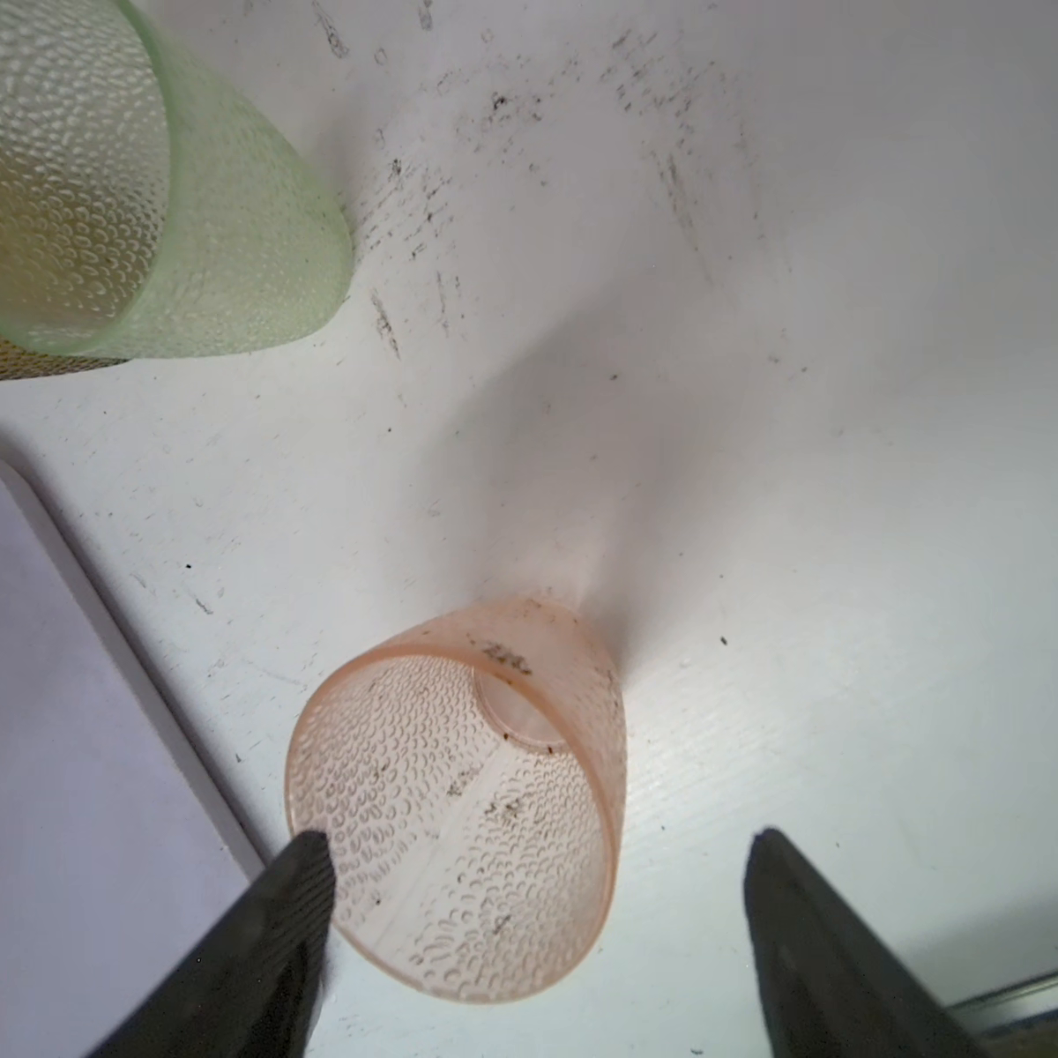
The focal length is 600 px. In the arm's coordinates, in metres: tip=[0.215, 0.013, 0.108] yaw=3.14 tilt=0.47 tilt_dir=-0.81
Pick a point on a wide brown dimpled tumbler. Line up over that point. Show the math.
Wide brown dimpled tumbler: at (458, 743)
Where the gripper would land: (635, 652)
Error right in the picture ≈ -0.052 m
Error up in the picture ≈ -0.026 m
Picture right, in the arm's axes = (cos(yaw), sin(yaw)) = (cos(3.14), sin(3.14)) = (-1.000, 0.002)
Picture up, in the arm's axes = (-sin(yaw), cos(yaw)) = (-0.002, -1.000)
Move = error right × picture right + error up × picture up = -0.052 × (-1.000, 0.002) + (-0.026) × (-0.002, -1.000) = (0.052, 0.026) m
Target = tip + move = (0.215, 0.013) + (0.052, 0.026) = (0.267, 0.039) m
Length of the move = √(0.052² + 0.026²) = 0.058 m
Lined up already (within 0.02 m)? 0.058 ≥ 0.02, so no
